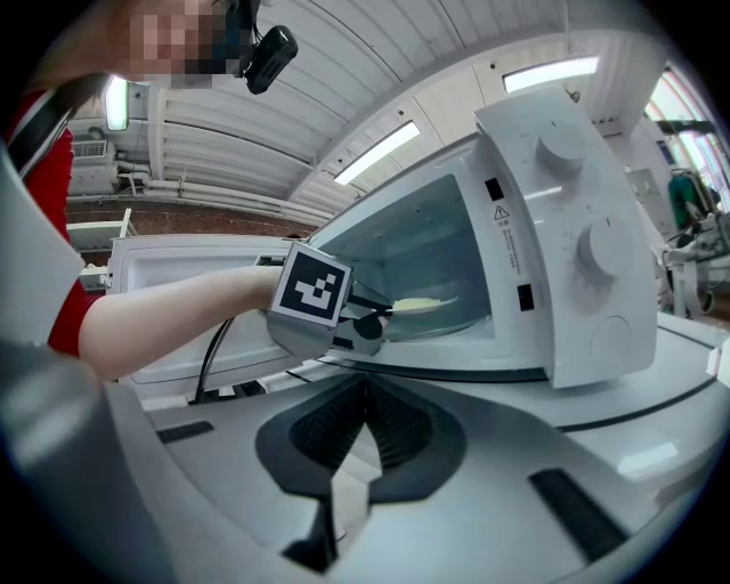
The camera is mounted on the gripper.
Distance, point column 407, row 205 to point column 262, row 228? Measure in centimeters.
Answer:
approximately 277.0 centimeters
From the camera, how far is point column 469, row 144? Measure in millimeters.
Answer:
approximately 124 millimeters
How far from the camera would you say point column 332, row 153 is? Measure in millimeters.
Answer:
approximately 1663 millimeters
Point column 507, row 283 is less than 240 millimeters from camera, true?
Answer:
yes
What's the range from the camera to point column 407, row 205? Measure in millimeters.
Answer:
approximately 195 millimeters
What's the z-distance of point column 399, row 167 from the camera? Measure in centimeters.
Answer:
approximately 226.9 centimeters
